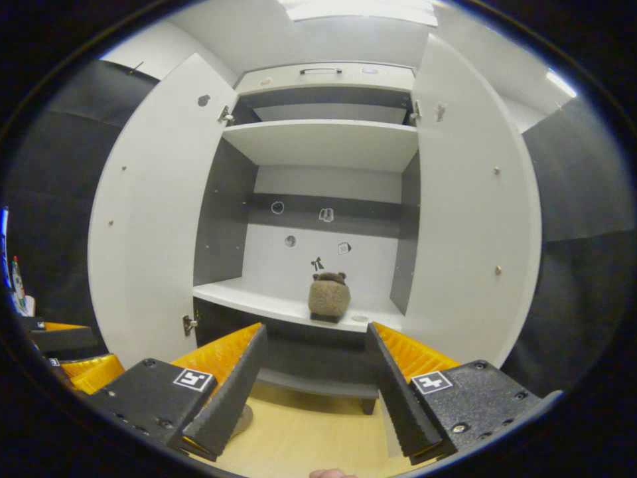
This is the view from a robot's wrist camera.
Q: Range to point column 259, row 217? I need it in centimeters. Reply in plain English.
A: Measured from the camera, point column 259, row 217 is 69.2 cm away.
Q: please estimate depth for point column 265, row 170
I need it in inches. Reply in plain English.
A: In this image, the depth of point column 265, row 170 is roughly 27.5 in.
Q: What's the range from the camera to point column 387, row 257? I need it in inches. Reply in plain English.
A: The distance from the camera to point column 387, row 257 is 24.0 in.
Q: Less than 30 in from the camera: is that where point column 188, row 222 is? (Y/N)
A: Y
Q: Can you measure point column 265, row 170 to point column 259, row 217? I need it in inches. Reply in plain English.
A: Point column 265, row 170 and point column 259, row 217 are 7.6 in apart.
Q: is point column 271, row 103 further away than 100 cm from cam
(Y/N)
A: N
